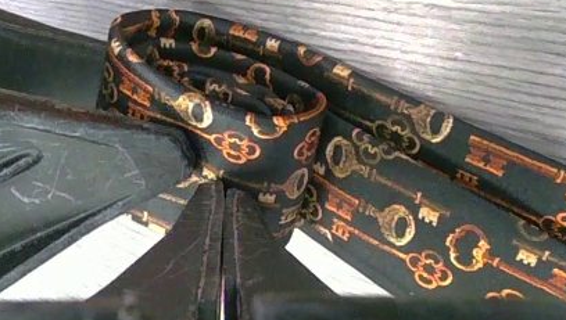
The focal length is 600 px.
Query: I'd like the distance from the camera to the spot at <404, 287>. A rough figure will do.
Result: 152 mm
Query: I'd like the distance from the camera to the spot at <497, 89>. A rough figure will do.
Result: 134 mm
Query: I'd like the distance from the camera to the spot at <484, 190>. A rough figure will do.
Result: 137 mm
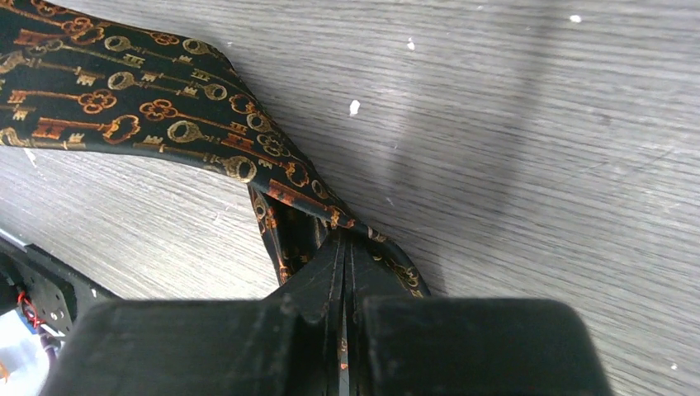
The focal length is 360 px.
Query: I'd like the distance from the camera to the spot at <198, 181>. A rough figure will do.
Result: 187 mm
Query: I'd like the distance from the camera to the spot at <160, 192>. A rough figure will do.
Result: 206 mm
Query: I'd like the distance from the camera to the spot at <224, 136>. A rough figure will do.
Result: 131 mm
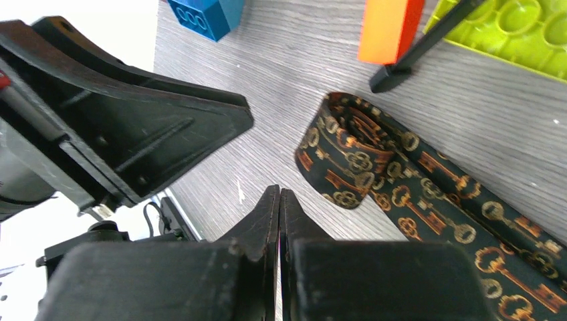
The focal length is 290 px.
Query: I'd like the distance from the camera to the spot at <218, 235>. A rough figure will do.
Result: 338 mm
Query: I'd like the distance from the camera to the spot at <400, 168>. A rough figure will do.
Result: 153 mm
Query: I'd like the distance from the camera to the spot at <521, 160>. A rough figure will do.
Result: 121 mm
